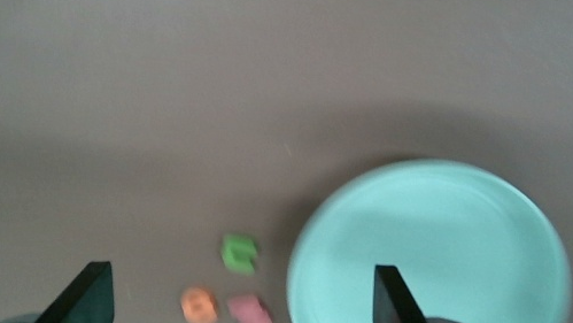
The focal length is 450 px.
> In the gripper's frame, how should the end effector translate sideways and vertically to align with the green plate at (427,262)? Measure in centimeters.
right: 12.7 / down: 7.2
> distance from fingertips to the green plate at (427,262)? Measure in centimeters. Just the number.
21.7
